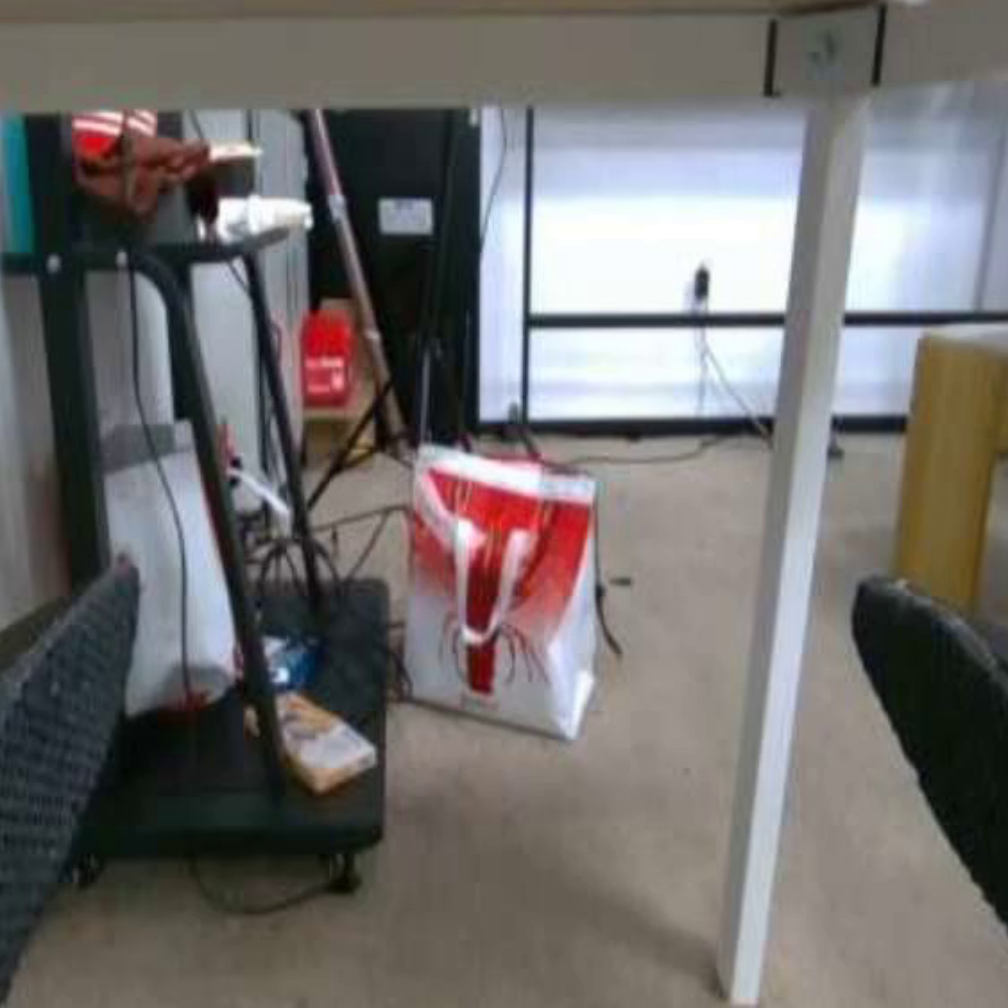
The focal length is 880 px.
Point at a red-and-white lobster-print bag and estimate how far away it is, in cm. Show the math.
Position in the image: (502, 529)
Edges: (409, 588), (593, 596)
Size in pixels = sqrt((593 - 409)**2 + (596 - 588)**2) = 184 px
True size ~ 28.6 cm
Depth = focal length * true size / size in pixels = 880 * 28.6 / 184 = 136.8 cm
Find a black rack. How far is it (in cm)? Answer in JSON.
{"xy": [197, 788], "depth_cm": 108.6}
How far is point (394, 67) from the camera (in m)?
0.663
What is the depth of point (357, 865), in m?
1.100
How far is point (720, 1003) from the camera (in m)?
0.905
